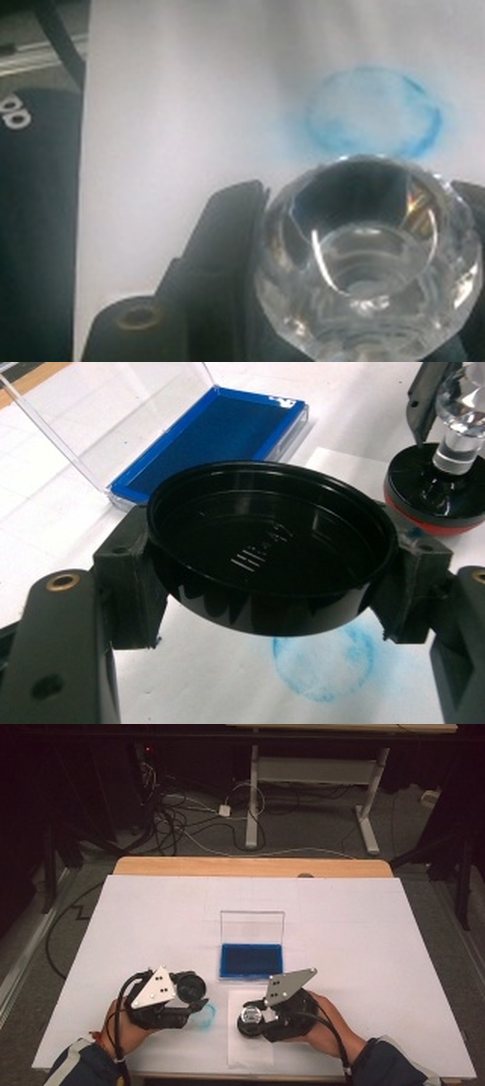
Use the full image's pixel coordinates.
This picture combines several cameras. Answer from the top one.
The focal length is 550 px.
am i right that pixel 199,135 is further from camera than pixel 348,196
yes
How far does pixel 8,19 lie from the point of view of this shot, in centimetres?
135.7cm
With pixel 471,269 as zero, what's the depth of pixel 257,3, in centimetres?
17.7cm
Report the depth value at pixel 186,307. I need it in centimetres.
6.9cm
distance camera pixel 90,269
I need it in centimetres.
17.9cm
